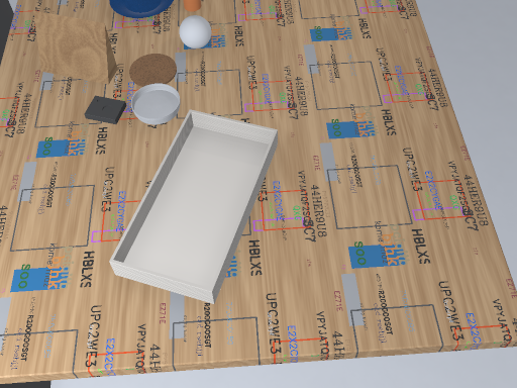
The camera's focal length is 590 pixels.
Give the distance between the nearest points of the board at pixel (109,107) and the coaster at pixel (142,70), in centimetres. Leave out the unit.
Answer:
5.7
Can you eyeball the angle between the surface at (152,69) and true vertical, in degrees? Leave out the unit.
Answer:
90
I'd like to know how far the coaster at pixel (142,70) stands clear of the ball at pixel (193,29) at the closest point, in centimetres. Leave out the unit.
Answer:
4.0
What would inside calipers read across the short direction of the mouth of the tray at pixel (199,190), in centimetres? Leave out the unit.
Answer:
15.8
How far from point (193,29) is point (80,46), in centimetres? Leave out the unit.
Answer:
22.3
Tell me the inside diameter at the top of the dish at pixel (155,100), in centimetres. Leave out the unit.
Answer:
9.0
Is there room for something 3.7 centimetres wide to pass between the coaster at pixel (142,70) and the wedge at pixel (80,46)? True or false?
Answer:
False.
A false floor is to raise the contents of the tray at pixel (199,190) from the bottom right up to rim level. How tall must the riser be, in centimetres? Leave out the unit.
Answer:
3.9
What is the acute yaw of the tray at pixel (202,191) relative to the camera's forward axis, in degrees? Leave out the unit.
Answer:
20
